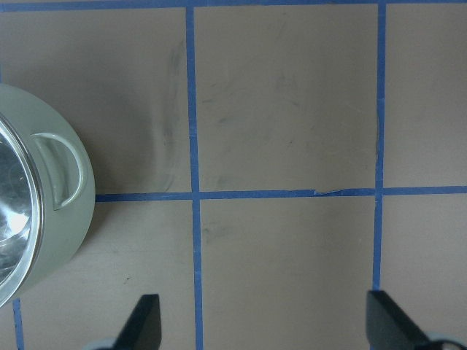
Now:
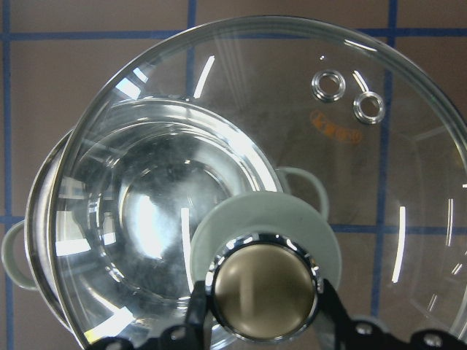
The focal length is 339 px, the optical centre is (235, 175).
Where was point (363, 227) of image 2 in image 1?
[175, 193]
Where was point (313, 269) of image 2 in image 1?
out of view
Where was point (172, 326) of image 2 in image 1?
on the gripper
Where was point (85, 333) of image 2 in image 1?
out of view
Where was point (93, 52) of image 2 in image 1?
out of view
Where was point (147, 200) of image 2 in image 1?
out of view
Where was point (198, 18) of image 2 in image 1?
out of view
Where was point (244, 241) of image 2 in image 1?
out of view
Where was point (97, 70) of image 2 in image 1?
out of view
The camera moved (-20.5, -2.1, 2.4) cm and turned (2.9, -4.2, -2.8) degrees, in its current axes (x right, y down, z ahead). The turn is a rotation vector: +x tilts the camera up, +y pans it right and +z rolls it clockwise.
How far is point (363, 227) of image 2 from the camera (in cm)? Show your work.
In image 1: (175, 193)
Lens distortion: small
Corrected for the turn = (175, 193) rotated by (-2.9, 4.2, 2.8) degrees = (199, 208)
Shift in x = 199 - 363 = -164 px
Pixels from centre = 199 - 235 = -36 px
Depth = (focal length × move right - pixels from centre × move ahead) / shift = (339 × (-20.5) - (-36) × 2.4) / (-164) = (-6949.5 - (-86.4)) / (-164) = -6863.1 / (-164) = 41.8 cm
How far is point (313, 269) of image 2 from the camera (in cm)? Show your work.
In image 1: out of view, so can't triangulate
Depth ≈ 13.4 cm
